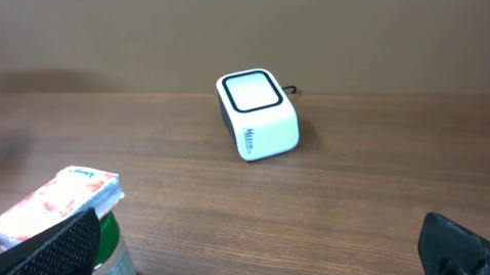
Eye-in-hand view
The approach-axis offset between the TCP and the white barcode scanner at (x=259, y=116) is 32.5 cm.
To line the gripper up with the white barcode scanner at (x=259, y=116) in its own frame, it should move 0.3 cm to the left and 12.4 cm down.
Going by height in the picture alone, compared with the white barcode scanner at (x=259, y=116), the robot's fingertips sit lower.
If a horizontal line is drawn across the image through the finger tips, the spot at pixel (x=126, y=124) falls above it.
